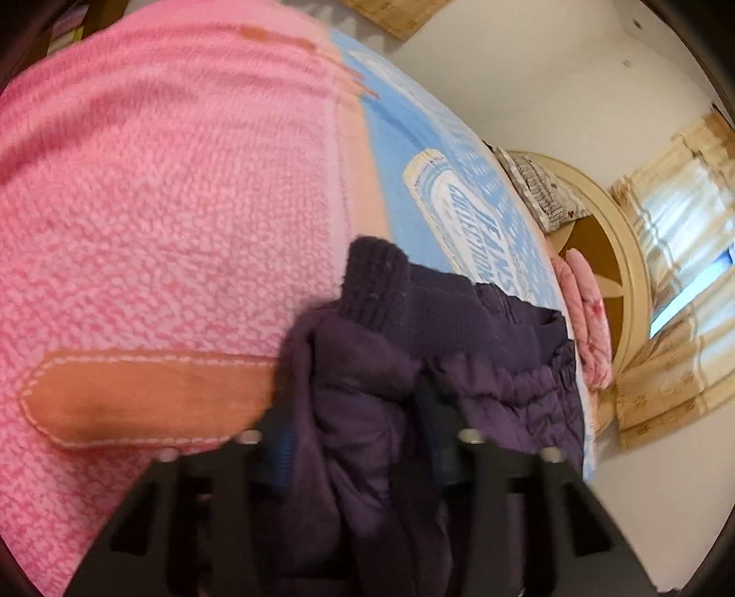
pixel (602,272) range from camera - 1.061 m
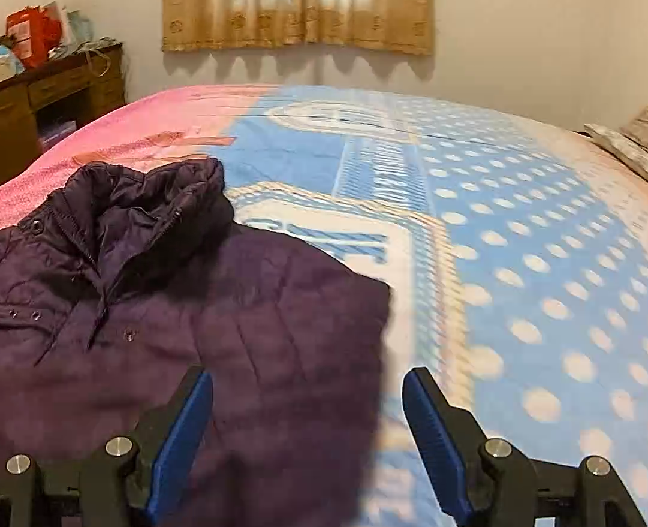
pixel (204,197) range from camera - 0.287 m
